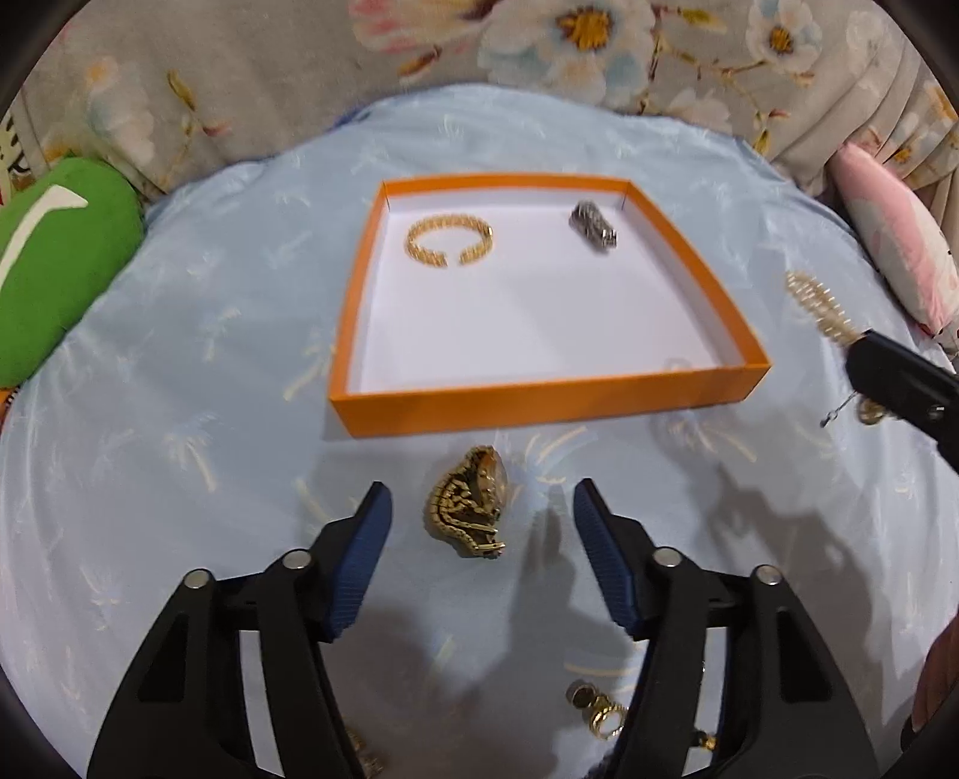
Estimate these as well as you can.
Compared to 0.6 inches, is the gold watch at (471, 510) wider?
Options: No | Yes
Yes
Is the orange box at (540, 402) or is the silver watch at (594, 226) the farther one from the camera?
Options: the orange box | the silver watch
the silver watch
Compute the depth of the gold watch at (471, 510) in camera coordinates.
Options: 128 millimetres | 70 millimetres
128 millimetres
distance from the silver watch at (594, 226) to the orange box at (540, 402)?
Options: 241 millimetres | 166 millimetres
166 millimetres
